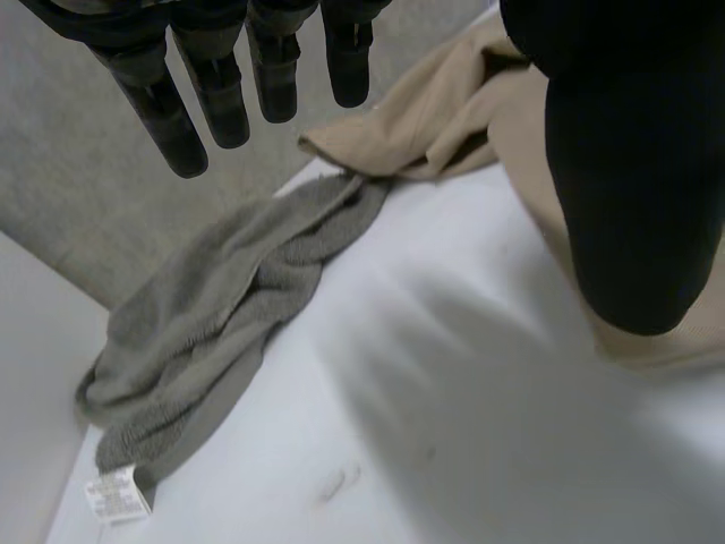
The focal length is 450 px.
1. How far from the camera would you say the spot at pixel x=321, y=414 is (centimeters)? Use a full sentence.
The distance between the lens and the spot at pixel x=321, y=414 is 25.6cm.
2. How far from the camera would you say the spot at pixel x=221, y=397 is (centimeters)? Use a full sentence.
The distance between the lens and the spot at pixel x=221, y=397 is 31.4cm.
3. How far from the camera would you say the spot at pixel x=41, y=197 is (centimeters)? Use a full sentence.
The distance between the lens and the spot at pixel x=41, y=197 is 62.6cm.
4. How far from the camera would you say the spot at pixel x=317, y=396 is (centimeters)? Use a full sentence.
The distance between the lens and the spot at pixel x=317, y=396 is 26.9cm.
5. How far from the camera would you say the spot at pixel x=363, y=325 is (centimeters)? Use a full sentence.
The distance between the lens and the spot at pixel x=363, y=325 is 29.2cm.
